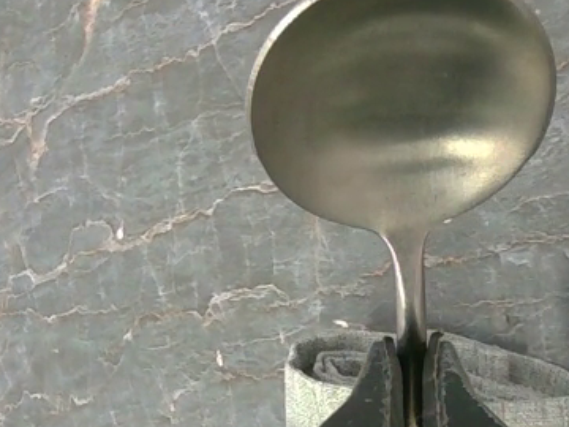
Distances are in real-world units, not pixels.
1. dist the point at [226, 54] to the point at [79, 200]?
Looks like 10.3 cm.
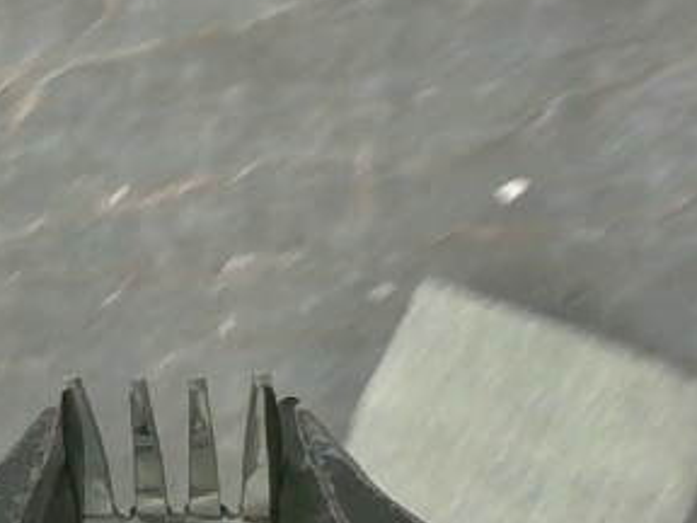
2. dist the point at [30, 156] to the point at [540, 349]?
Looks like 24.7 cm.
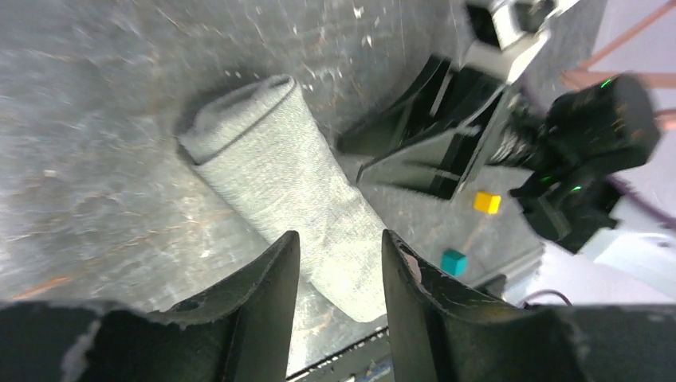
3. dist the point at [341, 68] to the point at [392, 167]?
Looks like 9.6 cm.
